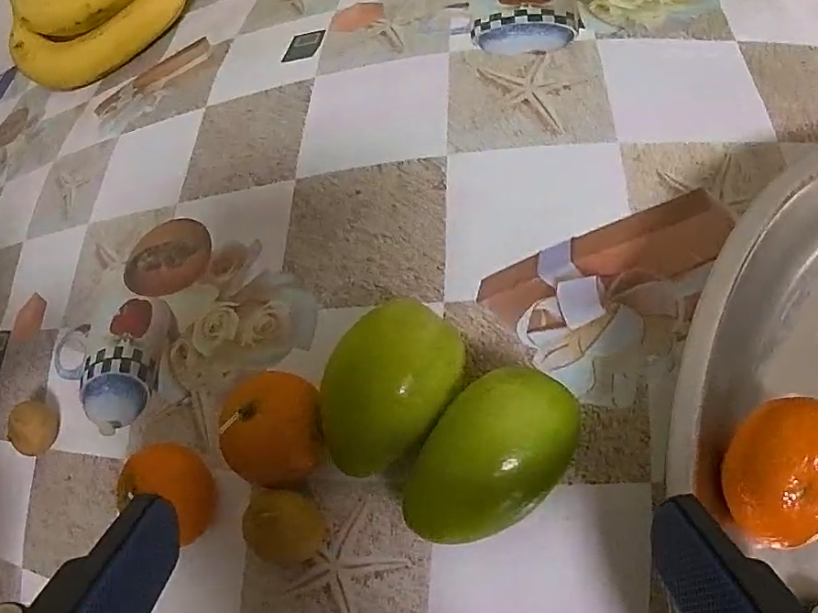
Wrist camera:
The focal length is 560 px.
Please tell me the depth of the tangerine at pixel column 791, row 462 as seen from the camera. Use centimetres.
Approx. 11.3 cm

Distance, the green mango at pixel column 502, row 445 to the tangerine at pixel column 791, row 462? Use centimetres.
Approx. 7.6 cm

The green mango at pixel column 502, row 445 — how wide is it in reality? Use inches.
Approx. 1.4 in

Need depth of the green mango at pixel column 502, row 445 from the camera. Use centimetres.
Approx. 13.8 cm

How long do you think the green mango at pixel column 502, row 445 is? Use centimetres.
Approx. 5.3 cm

